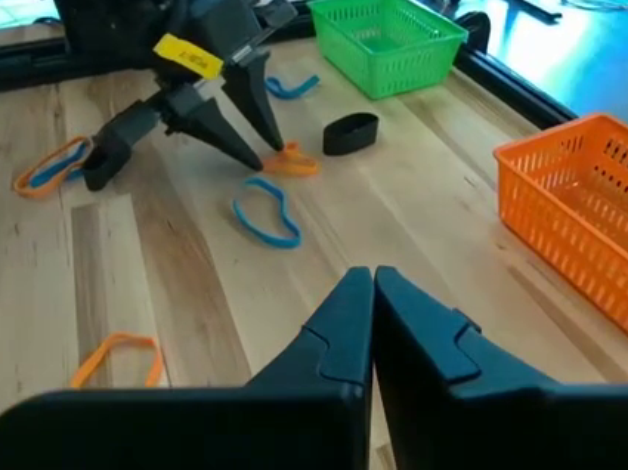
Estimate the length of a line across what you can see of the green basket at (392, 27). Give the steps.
Actual size ≈ 15.2 cm
Edges: (323, 53), (464, 29)
Size in pixels = √((464 − 323)² + (53 − 29)²) = 143 px
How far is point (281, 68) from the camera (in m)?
0.533
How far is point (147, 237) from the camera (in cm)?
34.1
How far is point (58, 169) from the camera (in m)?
0.391
